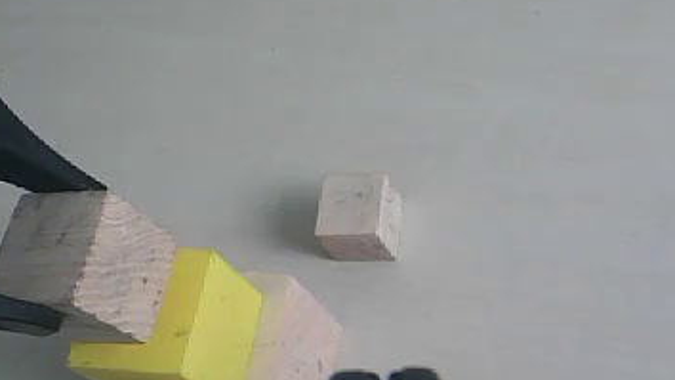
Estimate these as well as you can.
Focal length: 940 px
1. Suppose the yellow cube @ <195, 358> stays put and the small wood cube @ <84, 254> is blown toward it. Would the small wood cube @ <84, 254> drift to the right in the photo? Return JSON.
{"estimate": "yes"}
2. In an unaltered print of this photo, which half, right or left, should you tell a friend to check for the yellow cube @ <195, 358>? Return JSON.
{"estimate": "left"}
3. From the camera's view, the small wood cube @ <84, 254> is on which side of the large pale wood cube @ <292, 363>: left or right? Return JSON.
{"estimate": "left"}
